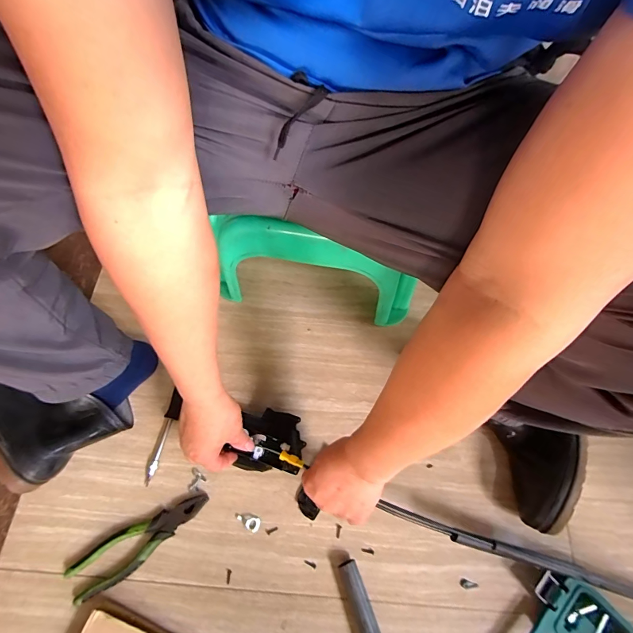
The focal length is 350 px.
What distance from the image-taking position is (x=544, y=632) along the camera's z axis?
0.450 metres

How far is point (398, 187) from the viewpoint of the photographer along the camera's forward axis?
30.0 cm

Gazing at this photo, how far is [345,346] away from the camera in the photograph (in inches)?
24.20

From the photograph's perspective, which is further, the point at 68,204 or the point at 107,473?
the point at 107,473

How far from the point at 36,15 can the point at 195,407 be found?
0.339 meters

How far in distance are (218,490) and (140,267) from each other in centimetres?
38.2

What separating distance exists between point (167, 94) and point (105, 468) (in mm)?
539

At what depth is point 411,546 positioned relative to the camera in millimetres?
506

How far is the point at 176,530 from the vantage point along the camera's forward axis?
500 mm

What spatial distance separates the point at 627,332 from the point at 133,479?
1.996 feet

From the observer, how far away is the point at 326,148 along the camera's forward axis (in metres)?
0.303

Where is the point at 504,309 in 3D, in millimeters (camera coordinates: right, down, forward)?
(109, -4, 205)

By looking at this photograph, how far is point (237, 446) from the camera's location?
1.542ft

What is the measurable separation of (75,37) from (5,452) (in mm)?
522

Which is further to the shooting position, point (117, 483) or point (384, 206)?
point (117, 483)

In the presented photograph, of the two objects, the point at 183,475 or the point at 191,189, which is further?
the point at 183,475

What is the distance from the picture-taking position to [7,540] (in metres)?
0.496

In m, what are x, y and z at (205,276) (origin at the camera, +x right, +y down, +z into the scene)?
(-0.102, -0.037, 0.326)

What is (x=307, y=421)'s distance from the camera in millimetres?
566

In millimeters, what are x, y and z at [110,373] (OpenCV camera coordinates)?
(-289, 80, 496)

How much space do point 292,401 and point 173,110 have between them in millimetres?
446
